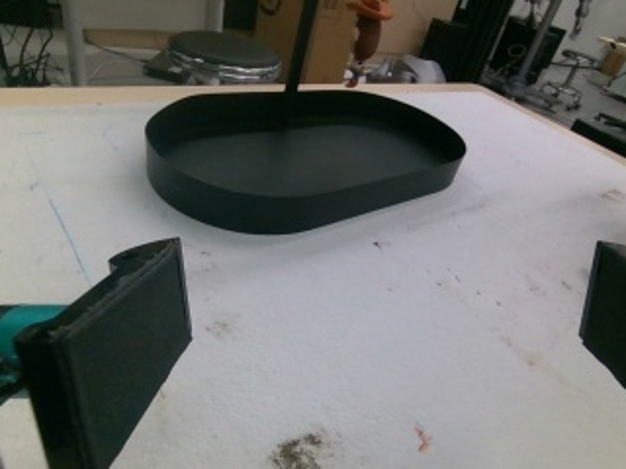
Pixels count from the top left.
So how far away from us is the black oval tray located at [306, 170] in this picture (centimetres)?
Roughly 35.7 centimetres.
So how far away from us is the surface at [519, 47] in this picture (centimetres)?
Roughly 312.5 centimetres.
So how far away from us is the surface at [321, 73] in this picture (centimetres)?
Roughly 218.1 centimetres.
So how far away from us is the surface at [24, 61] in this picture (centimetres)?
Roughly 158.7 centimetres.
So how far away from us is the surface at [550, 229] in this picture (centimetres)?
Roughly 37.3 centimetres.
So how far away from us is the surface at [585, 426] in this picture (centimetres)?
Roughly 20.8 centimetres.
